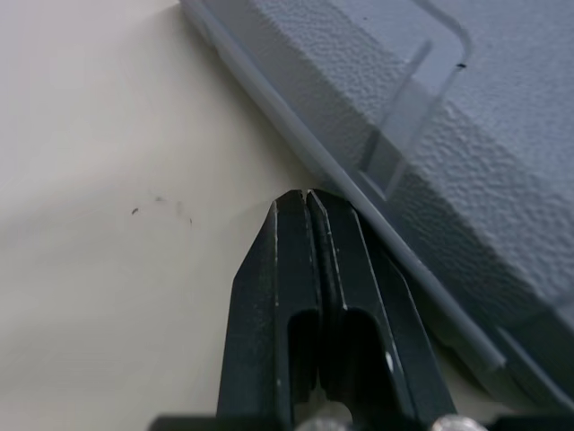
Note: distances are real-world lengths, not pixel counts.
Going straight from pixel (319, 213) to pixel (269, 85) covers 0.04 m.
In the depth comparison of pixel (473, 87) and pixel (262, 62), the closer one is pixel (473, 87).
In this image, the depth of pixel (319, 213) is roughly 0.07 m.
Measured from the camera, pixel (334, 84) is 0.07 m away.
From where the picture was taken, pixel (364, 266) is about 0.06 m away.
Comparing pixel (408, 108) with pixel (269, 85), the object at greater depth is pixel (269, 85).
